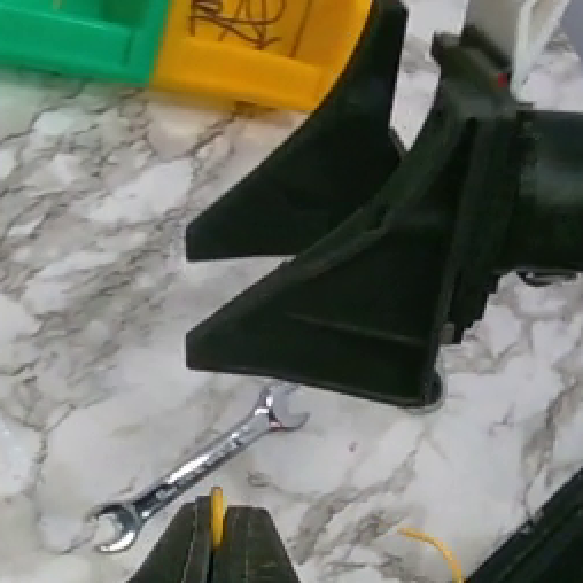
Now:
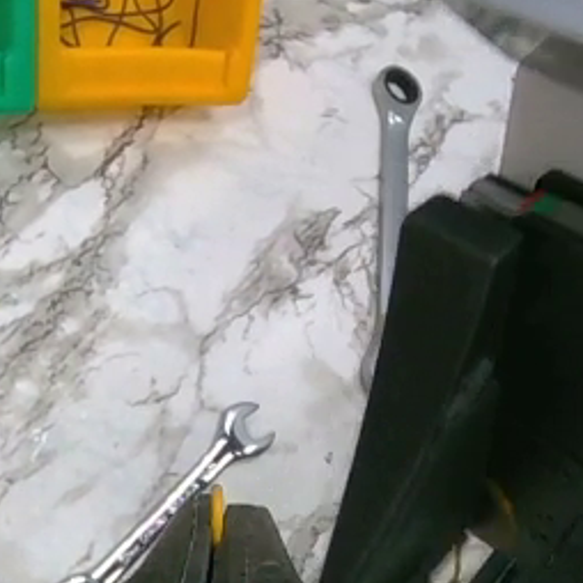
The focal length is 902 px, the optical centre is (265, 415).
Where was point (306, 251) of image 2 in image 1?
hidden
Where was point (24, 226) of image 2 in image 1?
[118, 185]
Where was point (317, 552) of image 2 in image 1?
[330, 529]
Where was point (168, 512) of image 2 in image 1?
[205, 465]
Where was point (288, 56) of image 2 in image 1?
hidden
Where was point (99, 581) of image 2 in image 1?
[137, 511]
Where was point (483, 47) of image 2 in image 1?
hidden
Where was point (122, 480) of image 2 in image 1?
[170, 427]
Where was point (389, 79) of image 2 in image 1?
hidden
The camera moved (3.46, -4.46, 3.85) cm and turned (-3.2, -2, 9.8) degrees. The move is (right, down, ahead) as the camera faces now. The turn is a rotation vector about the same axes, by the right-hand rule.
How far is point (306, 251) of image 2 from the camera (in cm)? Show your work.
In image 1: hidden, so can't triangulate
Depth: about 52.0 cm
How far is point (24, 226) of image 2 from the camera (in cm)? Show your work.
In image 1: (118, 185)
Lens distortion: small
Without the rotation = (118, 185) rotated by (3.2, 2, -9.8) degrees = (106, 158)
Parallax in x = 106 - 24 = 82 px
Pixels from centre = 106 - 265 = -159 px
Depth = (focal length * move right - pixels from centre * move ahead) / parallax = (902 * 3.46 - (-159) * 3.85) / 82 = (3120.92 - (-612.15)) / 82 = 3733.07 / 82 = 45.5 cm
